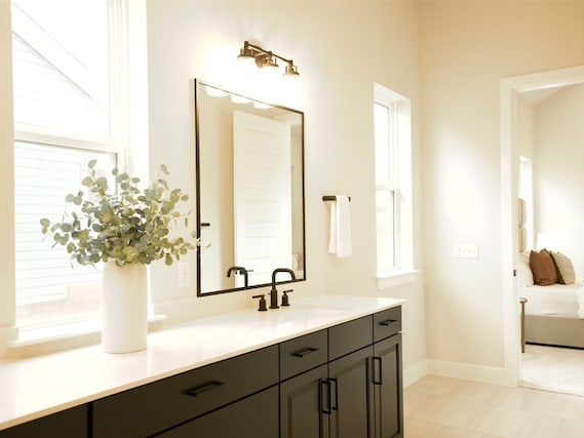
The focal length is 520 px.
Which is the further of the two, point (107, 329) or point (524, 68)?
point (524, 68)

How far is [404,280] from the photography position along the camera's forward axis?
13.5 ft

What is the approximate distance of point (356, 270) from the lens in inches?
138

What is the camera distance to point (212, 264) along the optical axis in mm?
2394

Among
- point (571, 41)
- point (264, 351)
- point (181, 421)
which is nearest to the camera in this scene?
point (181, 421)

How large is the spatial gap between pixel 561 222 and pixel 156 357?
7291mm

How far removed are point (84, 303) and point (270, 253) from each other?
1049 mm

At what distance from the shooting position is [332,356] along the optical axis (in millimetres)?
2200

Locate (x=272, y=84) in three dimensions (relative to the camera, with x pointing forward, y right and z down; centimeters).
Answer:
(282, -11, -72)

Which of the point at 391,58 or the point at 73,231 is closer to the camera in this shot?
the point at 73,231

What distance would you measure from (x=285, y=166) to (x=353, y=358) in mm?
1122

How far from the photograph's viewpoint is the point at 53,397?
1.22m

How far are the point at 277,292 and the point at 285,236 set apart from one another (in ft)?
1.16

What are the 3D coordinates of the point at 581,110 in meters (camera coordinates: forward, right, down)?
(7.37, 4.09, -1.54)

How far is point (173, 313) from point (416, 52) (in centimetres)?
333

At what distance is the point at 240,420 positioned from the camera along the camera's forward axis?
1.69 m

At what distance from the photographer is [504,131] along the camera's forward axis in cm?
414

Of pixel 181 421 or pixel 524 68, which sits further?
pixel 524 68

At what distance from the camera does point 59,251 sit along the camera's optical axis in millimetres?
1908

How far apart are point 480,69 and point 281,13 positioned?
2.09 metres

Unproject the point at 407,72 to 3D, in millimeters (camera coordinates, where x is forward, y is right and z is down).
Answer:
(4323, 959, -1214)

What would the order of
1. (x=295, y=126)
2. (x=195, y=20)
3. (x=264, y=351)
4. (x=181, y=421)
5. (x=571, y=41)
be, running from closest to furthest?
1. (x=181, y=421)
2. (x=264, y=351)
3. (x=195, y=20)
4. (x=295, y=126)
5. (x=571, y=41)

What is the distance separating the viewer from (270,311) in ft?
8.27
